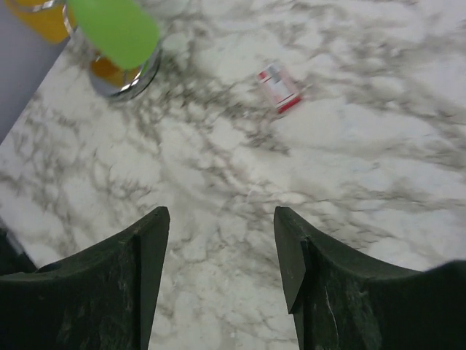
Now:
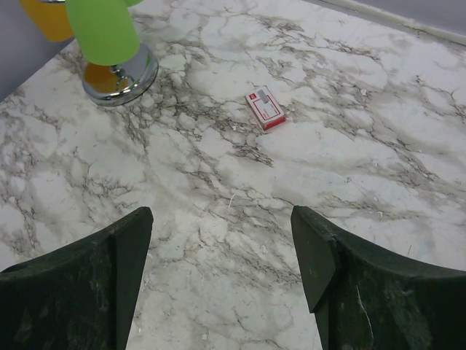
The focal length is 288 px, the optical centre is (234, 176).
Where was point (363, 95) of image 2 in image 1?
[394, 56]
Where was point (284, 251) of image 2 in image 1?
hidden
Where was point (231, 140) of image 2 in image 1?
[243, 128]
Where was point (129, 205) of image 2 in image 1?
[150, 207]
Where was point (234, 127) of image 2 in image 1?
[245, 114]
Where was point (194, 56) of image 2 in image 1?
[196, 32]
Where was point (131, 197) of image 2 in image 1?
[151, 199]
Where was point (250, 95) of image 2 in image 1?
[260, 74]
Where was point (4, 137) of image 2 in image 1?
[33, 145]
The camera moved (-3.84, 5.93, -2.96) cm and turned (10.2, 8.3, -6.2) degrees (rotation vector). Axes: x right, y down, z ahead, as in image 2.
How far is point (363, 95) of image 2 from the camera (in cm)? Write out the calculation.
Same point in image 1: (394, 56)
Lens distortion: small
Without the rotation = (394, 56) rotated by (-10.2, -8.3, 6.2) degrees = (345, 132)
Disparity in y = 132 − 95 = 37 px
Pixels from centre = 132 − 176 = -44 px
Depth = (focal length × move down − pixels from centre × move ahead) ÷ disparity = (288 × 5.93 − (-44) × (-2.96)) ÷ 37 = (1707.84 − 130.24) ÷ 37 = 1577.6 ÷ 37 = 42.6 cm
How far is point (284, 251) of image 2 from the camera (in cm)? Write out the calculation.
Same point in image 1: hidden, so can't triangulate
Depth by eye ≈ 35.6 cm
